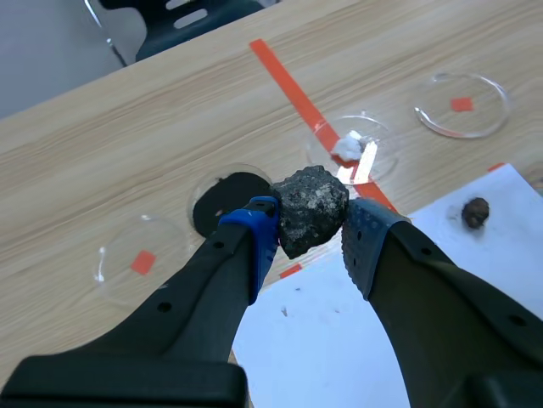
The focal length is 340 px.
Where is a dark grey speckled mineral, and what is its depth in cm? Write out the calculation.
Location: (311, 208)
Edge pixels: (279, 223), (346, 188)
Size in pixels = √((346 - 279)² + (223 - 188)²) = 76 px
Physical size ≈ 3.0 cm
Depth = focal length · physical size / size in pixels = 340 · 3.0 / 76 = 13.4 cm
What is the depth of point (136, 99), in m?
0.444
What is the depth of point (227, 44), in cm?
47.4
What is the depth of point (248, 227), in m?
0.112
